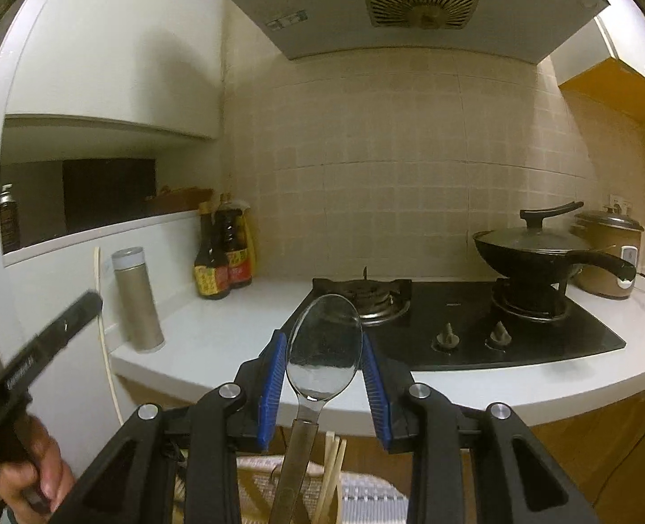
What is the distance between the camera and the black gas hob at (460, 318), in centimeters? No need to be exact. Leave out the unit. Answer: 50
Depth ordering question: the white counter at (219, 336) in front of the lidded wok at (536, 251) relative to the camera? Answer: nope
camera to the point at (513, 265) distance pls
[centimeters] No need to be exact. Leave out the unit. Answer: 47
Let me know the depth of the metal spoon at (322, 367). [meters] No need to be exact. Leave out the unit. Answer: 0.12
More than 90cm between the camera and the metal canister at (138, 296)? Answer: nope
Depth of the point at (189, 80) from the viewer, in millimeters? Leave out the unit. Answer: 645
